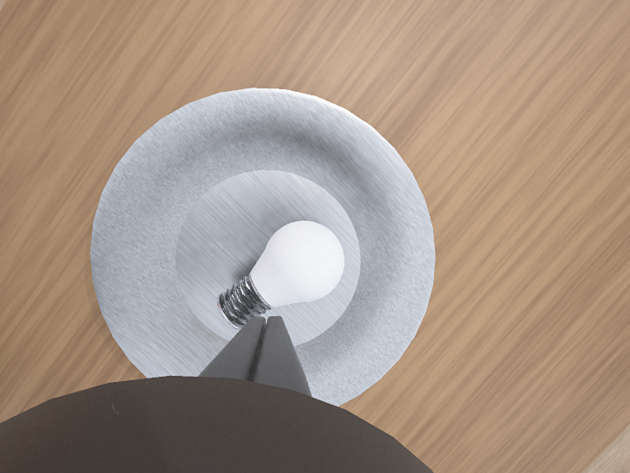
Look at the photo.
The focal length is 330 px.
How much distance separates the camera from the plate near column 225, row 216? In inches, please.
It's 8.6 inches away.
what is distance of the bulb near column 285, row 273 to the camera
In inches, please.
It's about 7.1 inches away.
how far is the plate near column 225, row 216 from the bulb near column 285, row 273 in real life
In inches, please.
Around 2.6 inches.
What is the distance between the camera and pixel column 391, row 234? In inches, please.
Looks like 8.6 inches.
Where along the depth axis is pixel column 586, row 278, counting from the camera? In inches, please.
Around 9.6 inches.
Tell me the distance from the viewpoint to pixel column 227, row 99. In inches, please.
Pixel column 227, row 99 sits about 7.7 inches away.
